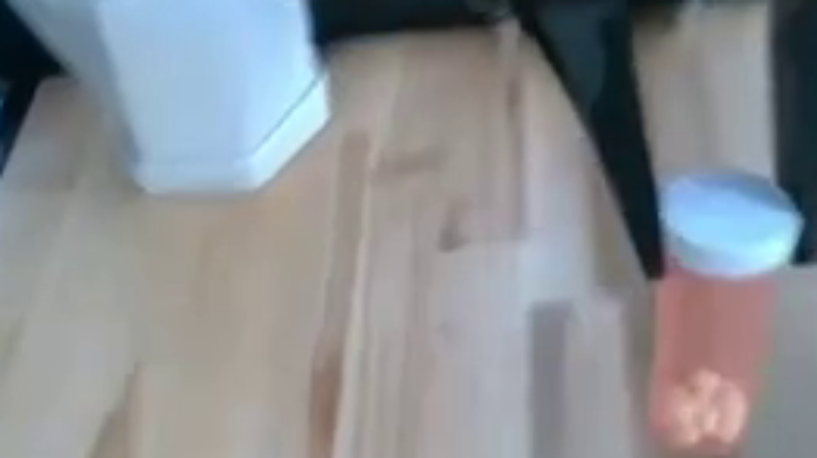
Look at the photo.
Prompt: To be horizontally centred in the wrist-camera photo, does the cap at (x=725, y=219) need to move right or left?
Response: left

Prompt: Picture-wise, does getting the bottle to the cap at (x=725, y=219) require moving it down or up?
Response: up

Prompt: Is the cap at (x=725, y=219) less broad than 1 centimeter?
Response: nope

